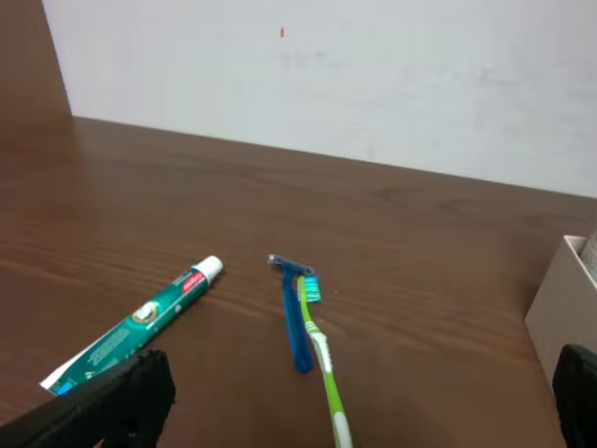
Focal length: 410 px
<question>In a NumPy image array indexed as img[row, col] with row 0 at the top, is the row index of the teal toothpaste tube smaller than that of the white cap at x=210, y=265?</question>
<answer>No.</answer>
<question>In a right-to-left scan of the image, is the teal toothpaste tube met before or after the midpoint?</question>
<answer>After.</answer>
